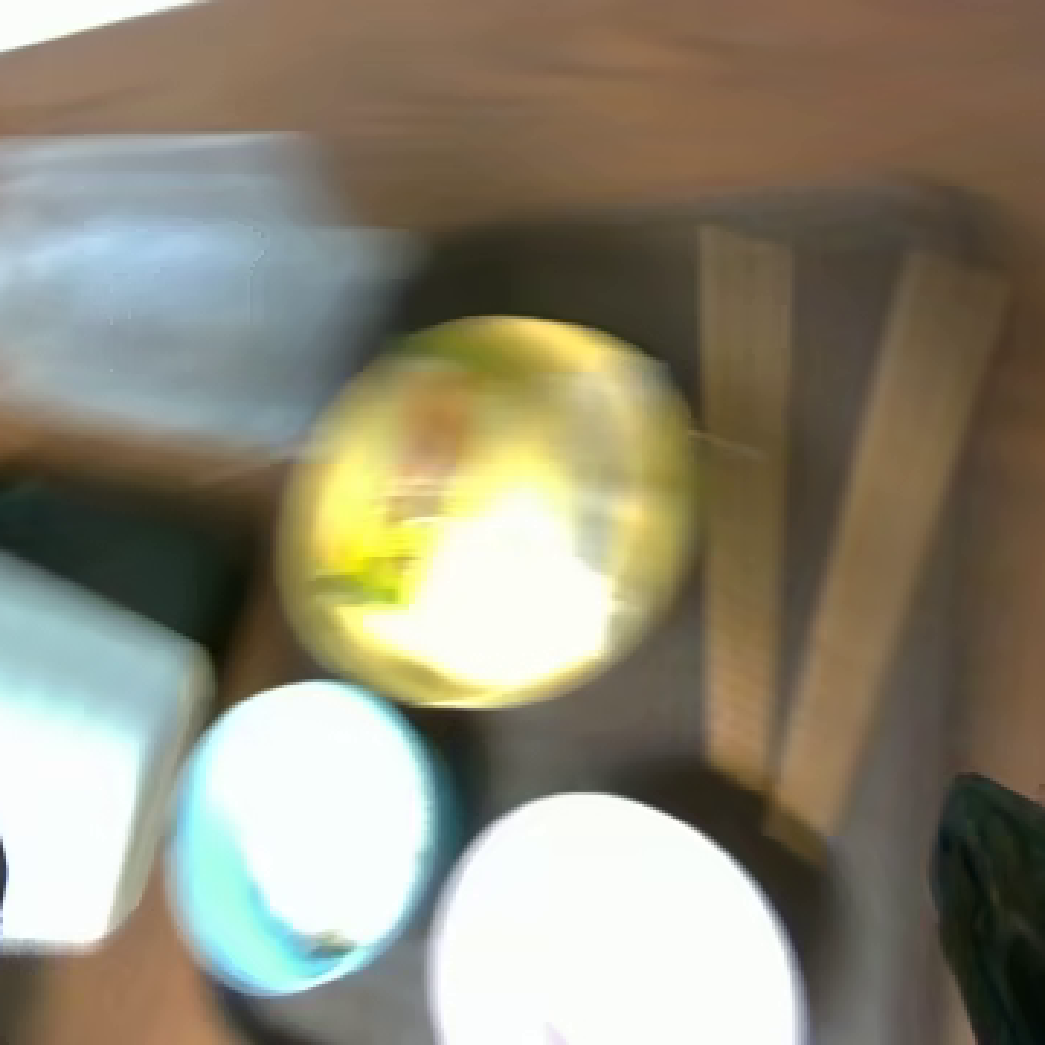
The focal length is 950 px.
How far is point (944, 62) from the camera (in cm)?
40.3
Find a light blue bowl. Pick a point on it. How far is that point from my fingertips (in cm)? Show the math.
Where the fingertips would meet: pixel (445, 863), depth ≈ 9.5 cm
Light blue bowl: pixel (259, 953), depth ≈ 39.8 cm
Ahead = object depth − fingertip depth = 39.8 − 9.5 = 30.3 cm
Right of the fingertips ≈ -7.9 cm
Down from the fingertips ≈ 15.0 cm
Total distance = √(ahead² + right² + down²) = √(30.3² + (-7.9)² + 15.0²) = 34.7 cm
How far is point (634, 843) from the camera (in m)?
0.332
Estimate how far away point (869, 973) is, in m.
0.311
